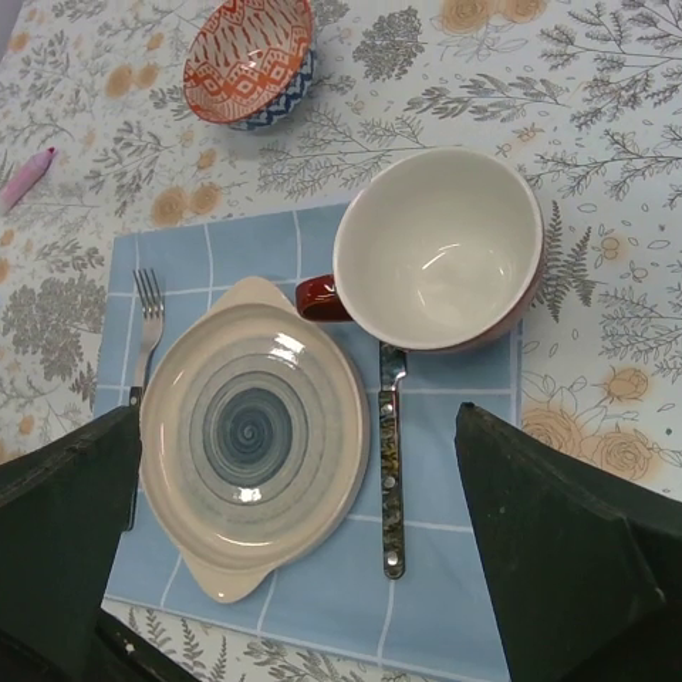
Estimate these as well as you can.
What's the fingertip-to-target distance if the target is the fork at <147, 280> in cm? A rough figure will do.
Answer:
37 cm
